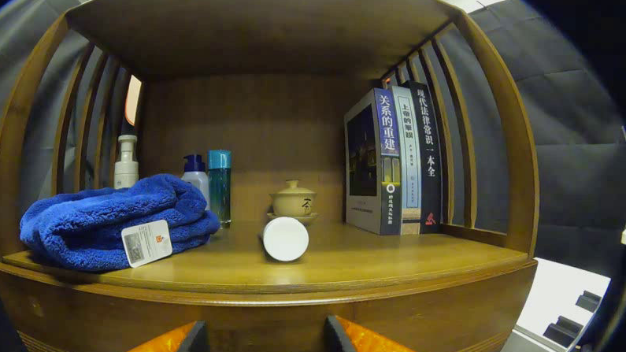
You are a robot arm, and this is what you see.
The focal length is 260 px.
A straight line from the countertop at <387, 264> to the towel at <115, 220> would be 22.0cm long.
The picture puts the teacup at <293, 201> at a depth of 42.1cm.
The distance from the camera to the towel at <115, 220> is 14.5cm.
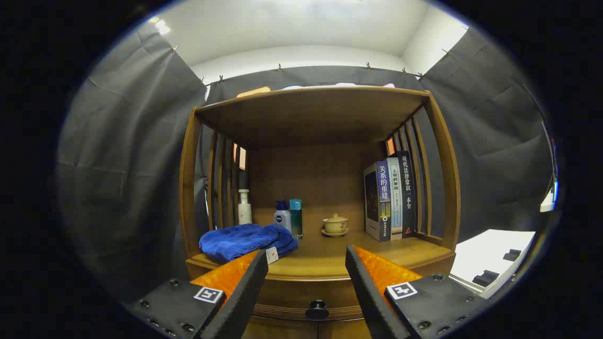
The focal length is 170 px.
A straight line from the wood counter at <327, 255> to point <395, 169> would be 31.1cm long.
The picture puts point <380, 206> at a depth of 40.9cm.
The distance from the camera to the wood counter at <327, 255> is 33.9cm.
